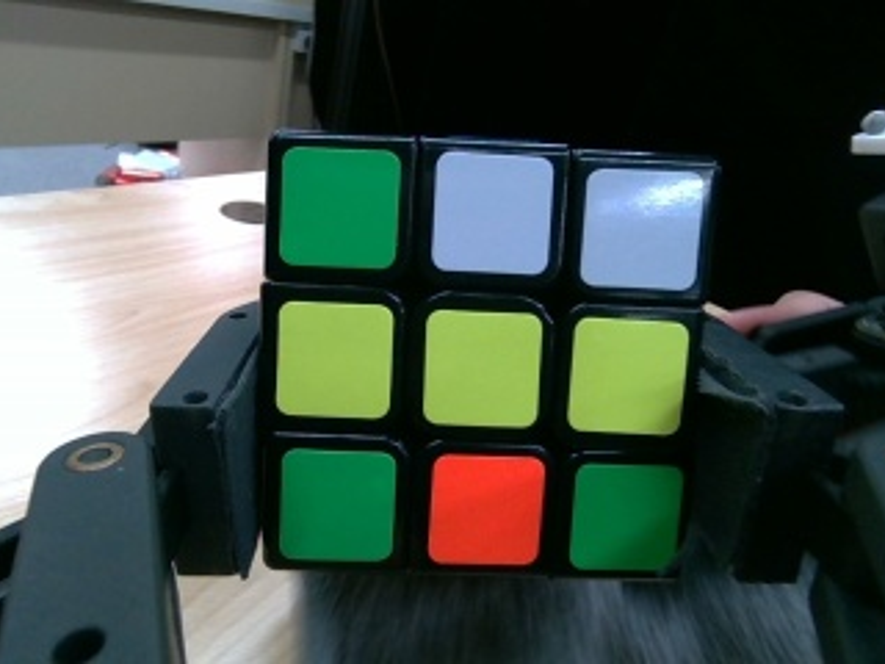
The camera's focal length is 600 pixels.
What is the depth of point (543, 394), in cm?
8.4
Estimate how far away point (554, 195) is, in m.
0.08
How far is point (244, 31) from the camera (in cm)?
168.8
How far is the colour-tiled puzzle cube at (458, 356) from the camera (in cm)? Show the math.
Real span ≈ 6.1 cm
Edges: (260, 347), (694, 367)
Apparent span = √((694 - 260)² + (367 - 347)²) = 434 px
Depth = focal length × real span / apparent span = 600 × 6.1 / 434 = 8.4 cm
